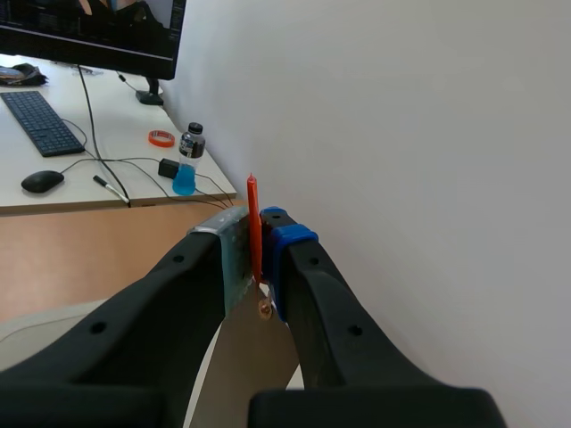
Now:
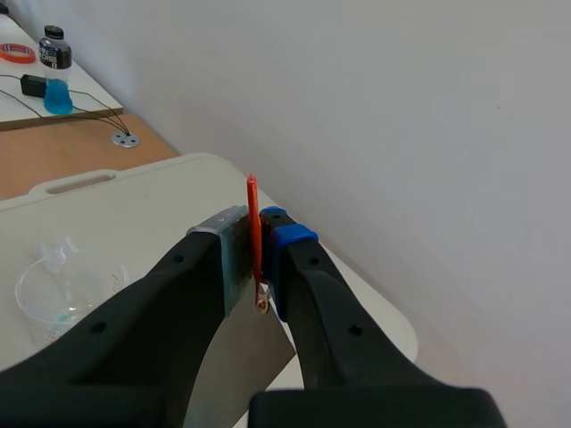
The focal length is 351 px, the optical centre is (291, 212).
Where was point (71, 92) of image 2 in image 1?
[197, 175]
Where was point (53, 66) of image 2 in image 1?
[188, 155]
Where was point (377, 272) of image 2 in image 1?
out of view
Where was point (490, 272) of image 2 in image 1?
out of view
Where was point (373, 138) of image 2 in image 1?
[509, 277]
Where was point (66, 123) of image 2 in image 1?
[186, 204]
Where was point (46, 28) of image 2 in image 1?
[190, 124]
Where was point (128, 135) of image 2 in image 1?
hidden
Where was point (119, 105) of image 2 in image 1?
[234, 190]
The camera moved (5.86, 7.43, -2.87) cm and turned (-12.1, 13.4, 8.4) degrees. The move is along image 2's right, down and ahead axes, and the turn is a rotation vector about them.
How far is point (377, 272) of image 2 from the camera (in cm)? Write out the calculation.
Match in image 1: out of view, so can't triangulate
Depth by eye ≈ 74.5 cm
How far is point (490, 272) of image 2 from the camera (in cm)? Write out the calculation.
Match in image 1: out of view, so can't triangulate
Depth by eye ≈ 60.5 cm
